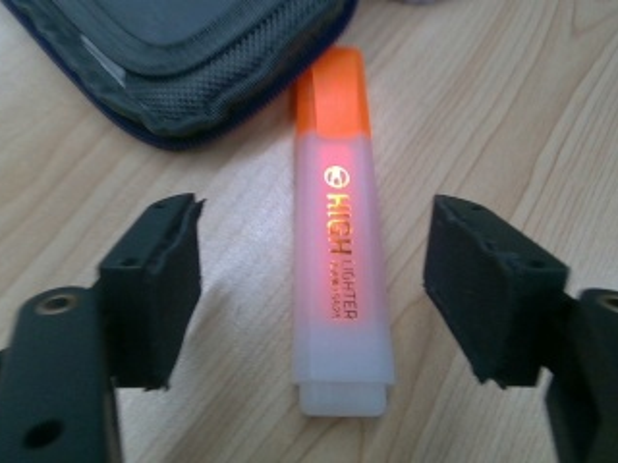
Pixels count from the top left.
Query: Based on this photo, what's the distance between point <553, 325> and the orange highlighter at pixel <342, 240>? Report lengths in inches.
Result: 2.2 inches.
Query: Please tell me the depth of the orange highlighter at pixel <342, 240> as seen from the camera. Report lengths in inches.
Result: 4.6 inches.
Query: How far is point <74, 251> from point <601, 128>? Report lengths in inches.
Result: 7.5 inches.
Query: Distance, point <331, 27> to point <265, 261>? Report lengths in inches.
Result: 3.2 inches.
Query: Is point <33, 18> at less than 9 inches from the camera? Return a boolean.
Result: True
